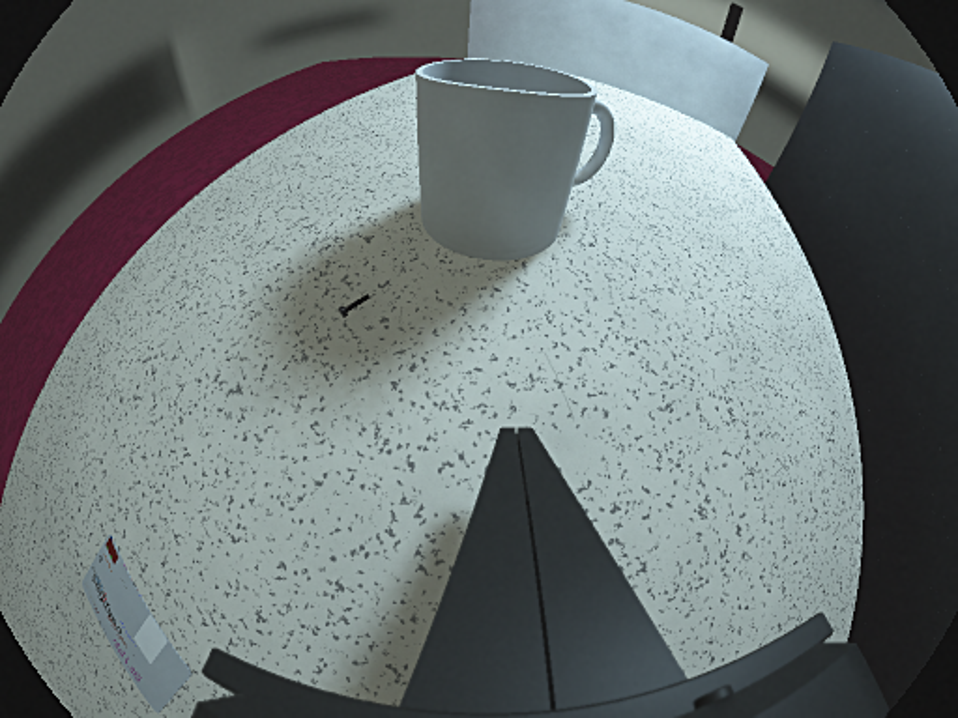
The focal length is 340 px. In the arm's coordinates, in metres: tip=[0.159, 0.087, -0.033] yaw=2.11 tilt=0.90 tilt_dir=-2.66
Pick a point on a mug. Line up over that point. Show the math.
Mug: pixel (502, 154)
Going straight down, the gripper lands at: (504, 453)
Gap right in the picture ~ -0.006 m
Gap up in the picture ~ 0.109 m
Picture right, in the arm's axes = (cos(yaw), sin(yaw)) = (cos(2.11), sin(2.11)) = (-0.513, 0.858)
Picture up, in the arm's axes = (-sin(yaw), cos(yaw)) = (-0.858, -0.513)
Move = gap right * picture right + gap up * picture up = -0.006 * (-0.513, 0.858) + 0.109 * (-0.858, -0.513) = (-0.090, -0.061) m
Target = tip + move = (0.159, 0.087) + (-0.090, -0.061) = (0.069, 0.026) m
Distance to move = sqrt((-0.090)**2 + (-0.061)**2) = 0.109 m
Lined up to begin with (within 0.02 m)? 0.109 >= 0.02, so no
